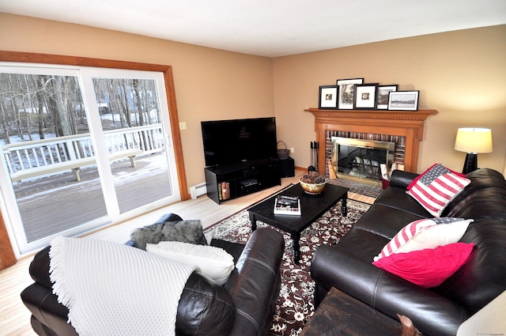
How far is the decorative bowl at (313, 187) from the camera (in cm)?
272.4
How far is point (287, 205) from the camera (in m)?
2.465
